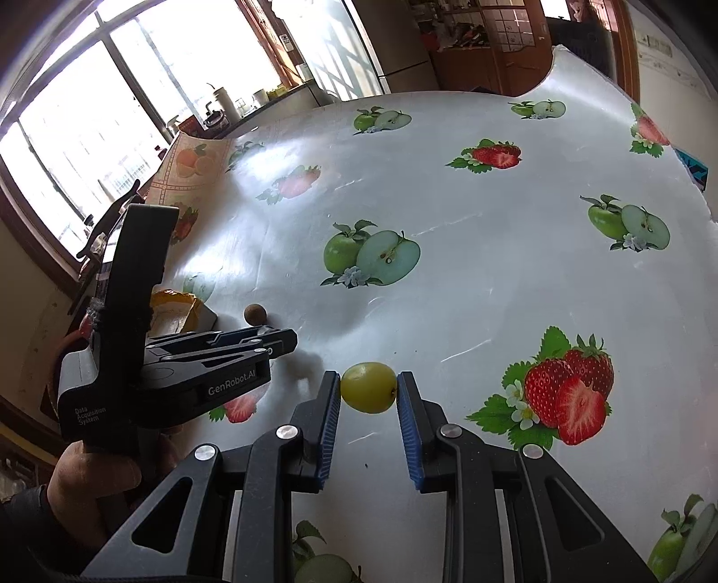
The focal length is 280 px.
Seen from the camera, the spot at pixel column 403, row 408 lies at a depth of 10.0 cm.
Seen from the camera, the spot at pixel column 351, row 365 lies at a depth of 20.3 cm.
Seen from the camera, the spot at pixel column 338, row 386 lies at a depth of 11.4 cm.
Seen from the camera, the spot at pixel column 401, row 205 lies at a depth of 26.8 cm.
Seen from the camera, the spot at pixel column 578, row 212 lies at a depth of 18.4 cm.
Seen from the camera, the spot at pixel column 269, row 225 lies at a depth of 31.6 cm.
